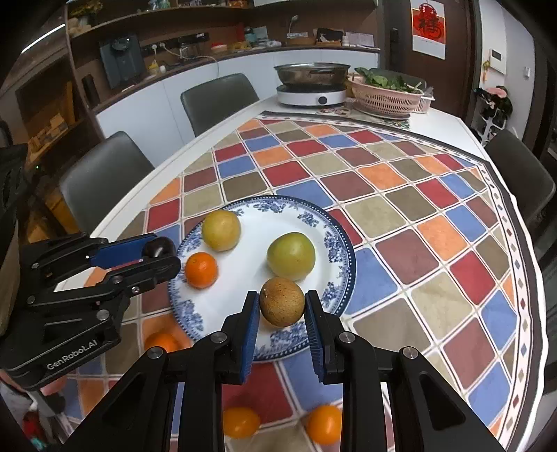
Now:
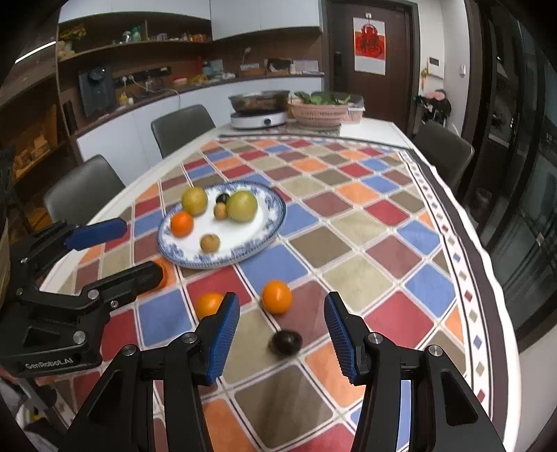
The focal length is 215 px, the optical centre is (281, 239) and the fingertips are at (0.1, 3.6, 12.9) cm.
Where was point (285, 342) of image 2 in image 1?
out of view
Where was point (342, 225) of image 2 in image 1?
[424, 298]
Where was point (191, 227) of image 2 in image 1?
[215, 275]
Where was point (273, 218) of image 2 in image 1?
[337, 282]
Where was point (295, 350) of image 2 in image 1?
out of view
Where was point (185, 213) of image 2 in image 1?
[206, 254]
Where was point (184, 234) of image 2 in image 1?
[205, 286]
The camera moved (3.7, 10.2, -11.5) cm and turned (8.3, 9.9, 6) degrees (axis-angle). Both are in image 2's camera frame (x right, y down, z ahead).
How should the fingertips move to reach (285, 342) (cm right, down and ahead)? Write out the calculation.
Match in image 1: out of view, so can't triangulate
Estimated depth ≈ 17.7 cm
Right of the camera ≈ 0.3 cm
Down from the camera ≈ 9.2 cm
Offset = (right, down, depth) - fingertips = (0.3, 9.2, 17.7) - (0.1, 3.6, 12.9) = (0.2, 5.6, 4.8) cm
Between the fingers? no
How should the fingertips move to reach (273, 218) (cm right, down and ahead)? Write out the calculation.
Match in image 1: (337, 282)
Lens distortion: small
Without the rotation = (337, 282) rotated by (-8.3, -9.9, -6) degrees = (306, 309)
Shift in y = 309 - 218 = 91 px
Pixels from centre = 309 - 239 = 70 px
Depth = (focal length · move down - pixels from centre · move ahead) / shift = (215 · 10.2 - 70 · (-11.5)) / 91 = (2193 - (-805)) / 91 = 2998 / 91 = 32.9 cm
Right of the camera = (x - centre x) · depth / focal length = (273 - 281) · 32.9 / 215 = -1.2 cm
Down from the camera = (y - centre y) · depth / focal length = (218 - 239) · 32.9 / 215 = -3.2 cm
Offset = (right, down, depth) - fingertips = (-1.2, -3.2, 32.9) - (0.1, 3.6, 12.9) = (-1.3, -6.8, 20.0) cm
Between the fingers? no
